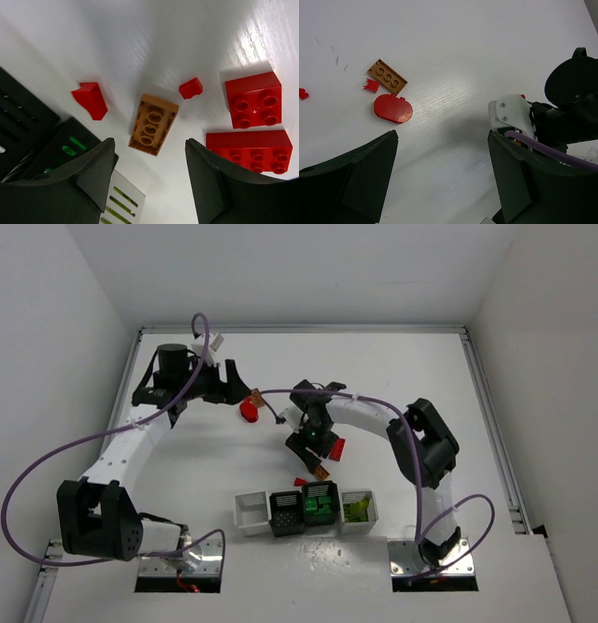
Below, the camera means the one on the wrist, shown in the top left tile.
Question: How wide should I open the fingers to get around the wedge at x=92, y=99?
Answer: 0.020 m

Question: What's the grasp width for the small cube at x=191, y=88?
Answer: 0.012 m

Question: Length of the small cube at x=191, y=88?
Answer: 0.017 m

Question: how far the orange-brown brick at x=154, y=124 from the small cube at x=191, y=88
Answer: 0.048 m

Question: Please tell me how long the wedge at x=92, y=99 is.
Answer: 0.036 m

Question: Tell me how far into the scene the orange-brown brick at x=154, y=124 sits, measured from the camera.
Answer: 0.165 m

